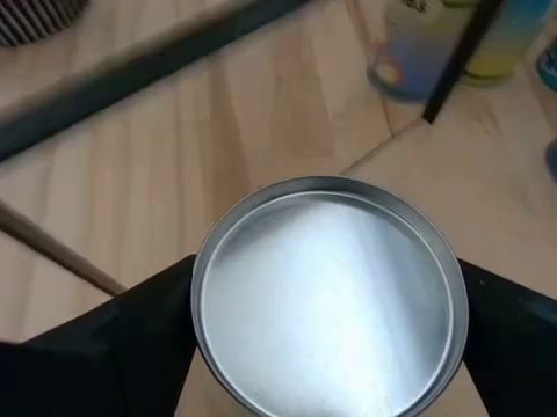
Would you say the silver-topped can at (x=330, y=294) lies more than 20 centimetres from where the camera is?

no

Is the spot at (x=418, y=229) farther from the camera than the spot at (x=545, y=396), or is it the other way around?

the spot at (x=418, y=229)

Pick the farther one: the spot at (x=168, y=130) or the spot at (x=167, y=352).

the spot at (x=168, y=130)

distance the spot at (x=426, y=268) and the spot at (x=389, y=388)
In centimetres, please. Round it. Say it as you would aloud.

three centimetres

